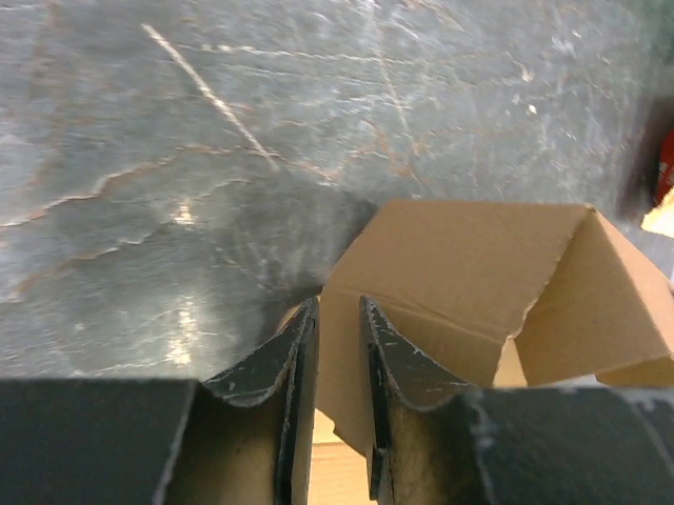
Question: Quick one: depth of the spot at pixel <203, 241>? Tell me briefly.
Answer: The spot at pixel <203, 241> sits about 16.6 cm away.

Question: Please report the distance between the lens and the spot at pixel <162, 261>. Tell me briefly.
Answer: That's 15.8 cm.

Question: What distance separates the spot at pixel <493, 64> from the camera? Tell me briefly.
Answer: I'd estimate 25.5 cm.

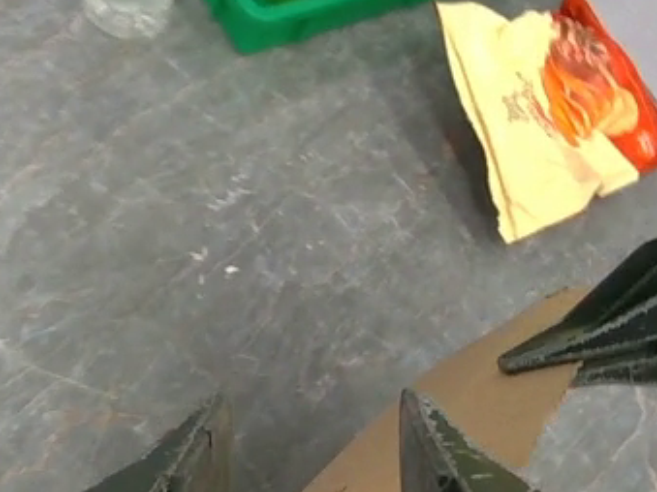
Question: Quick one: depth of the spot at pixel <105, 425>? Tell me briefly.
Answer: The spot at pixel <105, 425> sits about 46.6 cm away.

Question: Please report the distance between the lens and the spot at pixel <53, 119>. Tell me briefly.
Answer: That's 54.6 cm.

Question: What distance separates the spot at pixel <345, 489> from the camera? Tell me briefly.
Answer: I'd estimate 28.1 cm.

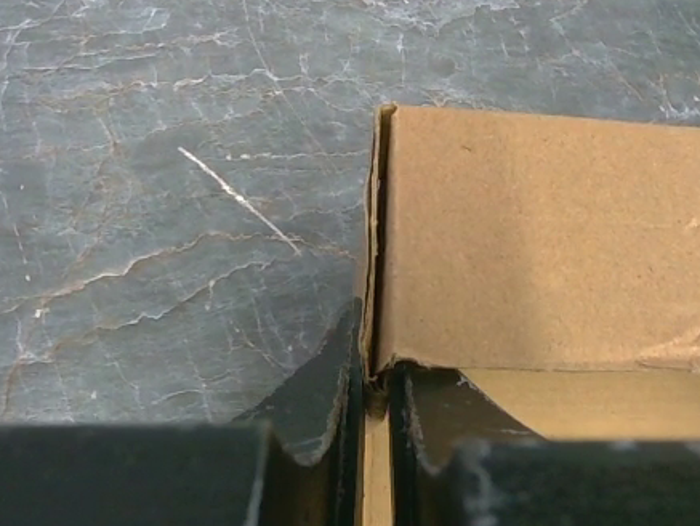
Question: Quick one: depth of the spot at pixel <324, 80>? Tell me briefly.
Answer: The spot at pixel <324, 80> sits about 30.4 cm away.

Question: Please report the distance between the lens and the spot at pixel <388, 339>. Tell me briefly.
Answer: That's 9.8 cm.

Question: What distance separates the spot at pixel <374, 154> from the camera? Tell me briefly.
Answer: I'd estimate 11.7 cm.

